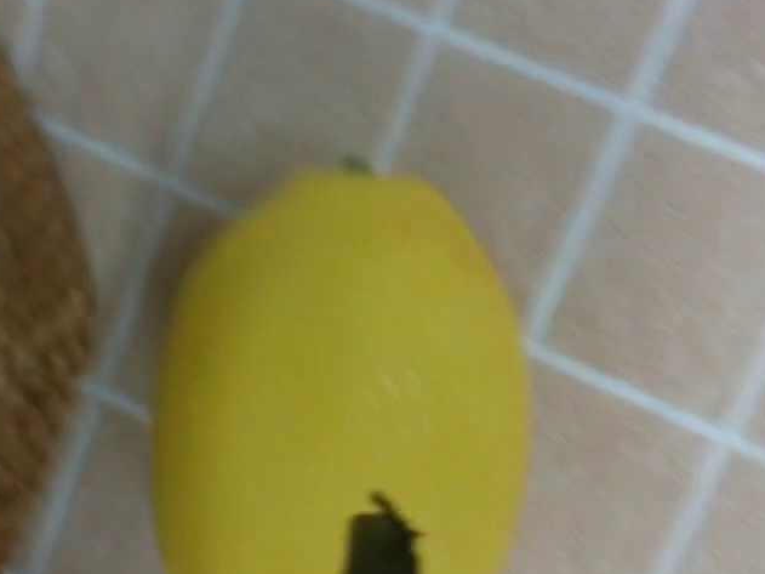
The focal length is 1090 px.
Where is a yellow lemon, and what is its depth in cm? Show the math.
Pixel: (342, 405)
Edges: (153, 428), (529, 428)
Apparent span = 529 − 153 = 376 px
Real span ≈ 6.2 cm
Distance = focal length × real span / apparent span = 1090 × 6.2 / 376 = 18.0 cm
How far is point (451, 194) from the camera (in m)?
0.210
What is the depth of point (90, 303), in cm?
22.4
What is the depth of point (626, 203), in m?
0.201
